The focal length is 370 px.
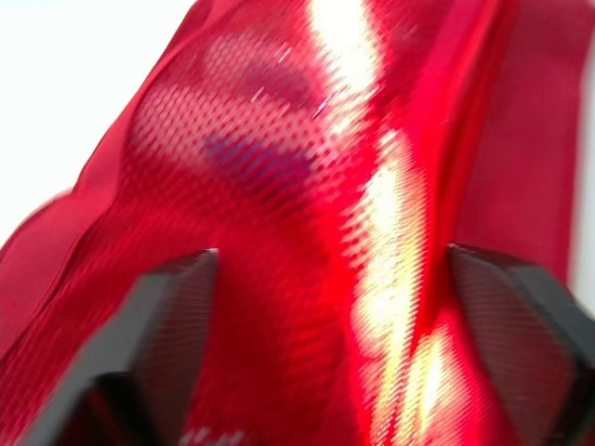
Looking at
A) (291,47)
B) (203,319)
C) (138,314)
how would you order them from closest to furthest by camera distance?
(138,314), (203,319), (291,47)

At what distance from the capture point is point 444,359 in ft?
0.291

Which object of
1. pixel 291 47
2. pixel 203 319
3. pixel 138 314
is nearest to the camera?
pixel 138 314

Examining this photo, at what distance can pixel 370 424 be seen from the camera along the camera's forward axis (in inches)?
3.27

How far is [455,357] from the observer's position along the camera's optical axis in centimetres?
8.8

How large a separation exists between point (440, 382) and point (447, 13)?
0.380ft

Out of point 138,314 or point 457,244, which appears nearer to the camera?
point 138,314

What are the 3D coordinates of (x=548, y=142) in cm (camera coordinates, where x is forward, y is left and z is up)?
(12.1, -8.3, 2.8)

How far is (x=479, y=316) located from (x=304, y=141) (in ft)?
0.210

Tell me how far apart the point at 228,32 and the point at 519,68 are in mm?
105

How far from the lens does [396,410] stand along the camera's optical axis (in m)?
0.084

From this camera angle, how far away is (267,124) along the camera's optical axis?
0.357 feet

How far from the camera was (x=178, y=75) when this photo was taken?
120mm

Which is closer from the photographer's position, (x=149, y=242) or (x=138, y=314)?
(x=138, y=314)

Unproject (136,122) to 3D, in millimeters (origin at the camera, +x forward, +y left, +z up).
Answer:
(117, 53, 33)

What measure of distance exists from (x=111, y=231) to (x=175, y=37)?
7.5cm

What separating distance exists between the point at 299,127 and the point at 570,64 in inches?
4.28

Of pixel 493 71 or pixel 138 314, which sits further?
pixel 493 71

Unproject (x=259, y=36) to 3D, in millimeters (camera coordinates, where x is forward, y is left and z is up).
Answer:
(121, 13, 63)

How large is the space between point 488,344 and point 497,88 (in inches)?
3.65

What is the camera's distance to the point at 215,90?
116 mm

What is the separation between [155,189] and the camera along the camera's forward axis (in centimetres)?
11.3

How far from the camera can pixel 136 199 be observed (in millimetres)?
113
